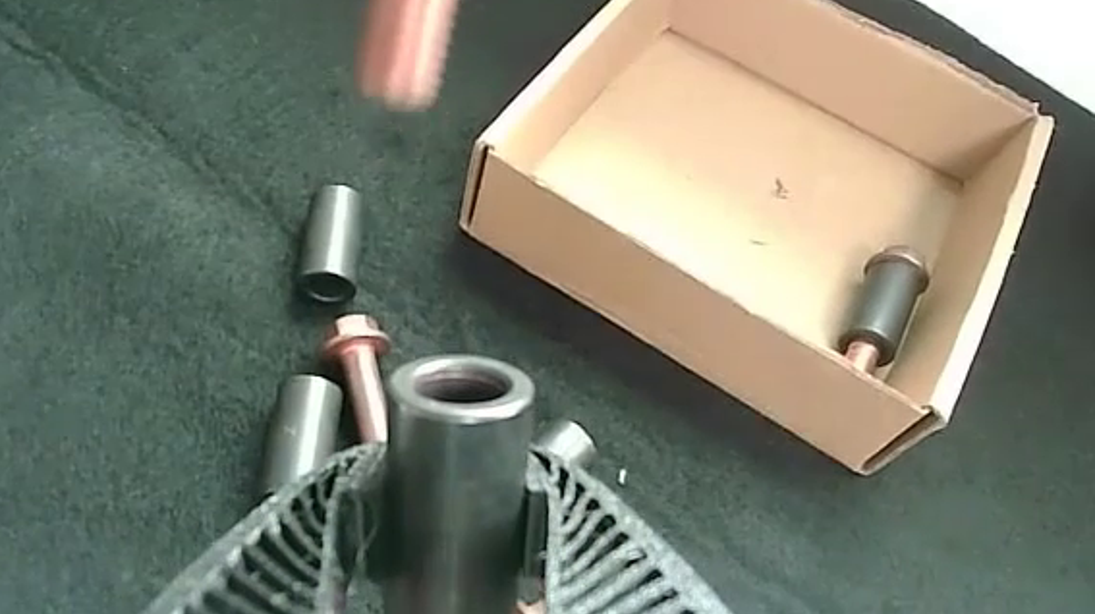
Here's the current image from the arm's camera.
Could you tell me the width of the box in m?
Answer: 0.149 metres
Is the box or the metal sleeve at pixel (462, 410) the nearer one?
Answer: the metal sleeve
What's the distance between the metal sleeve at pixel (462, 410) and the bolt at pixel (354, 342) in m?
Answer: 0.145 metres
